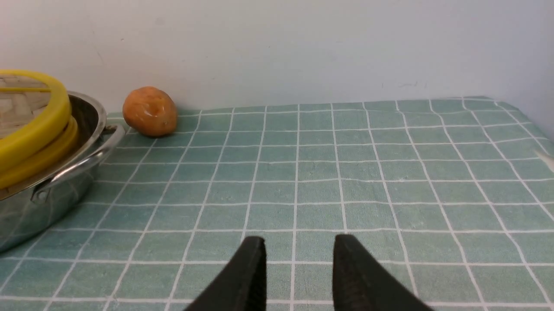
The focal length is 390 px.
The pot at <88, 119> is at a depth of 443 mm.
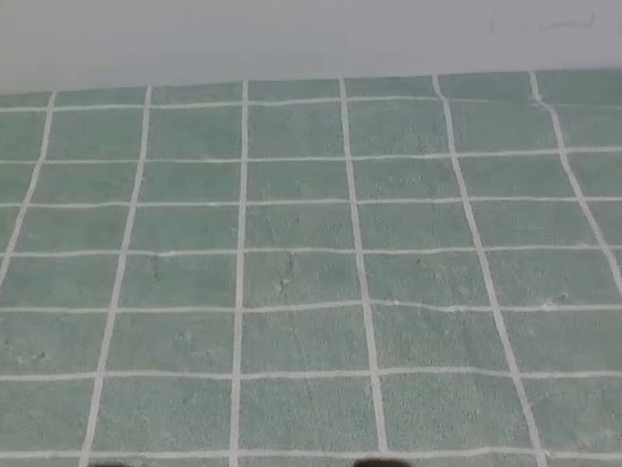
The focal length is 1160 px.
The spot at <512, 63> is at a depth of 582 mm.
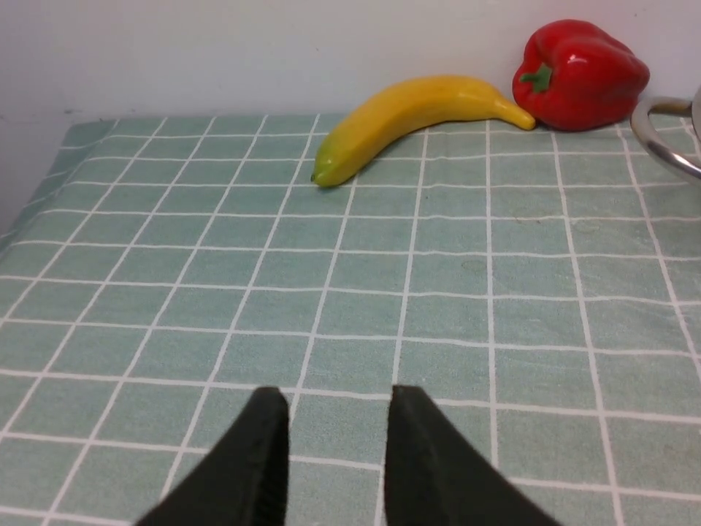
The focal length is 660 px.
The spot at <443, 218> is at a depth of 430 mm.
